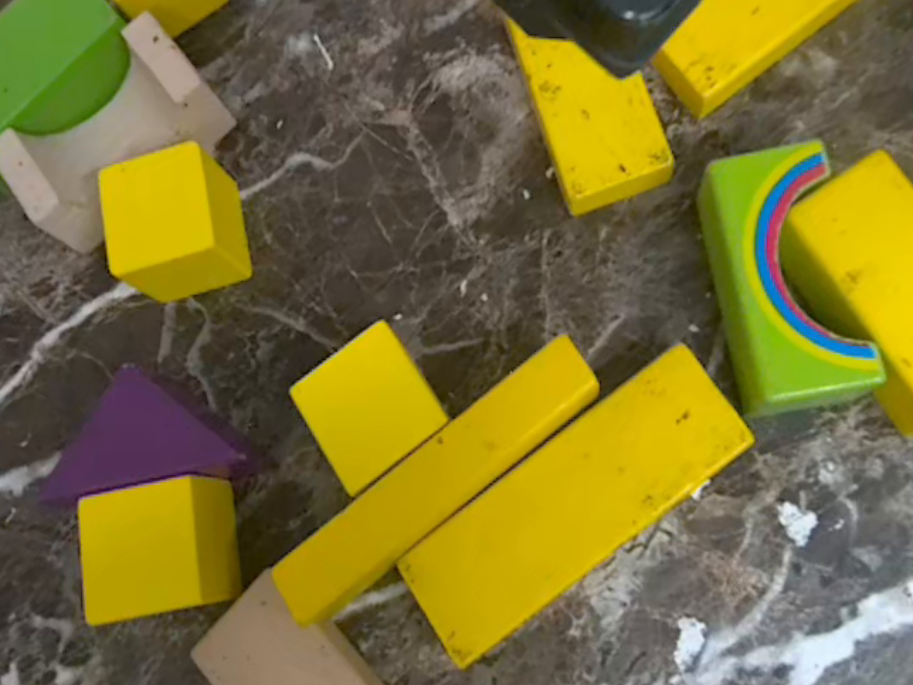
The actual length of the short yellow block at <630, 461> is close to 89mm.
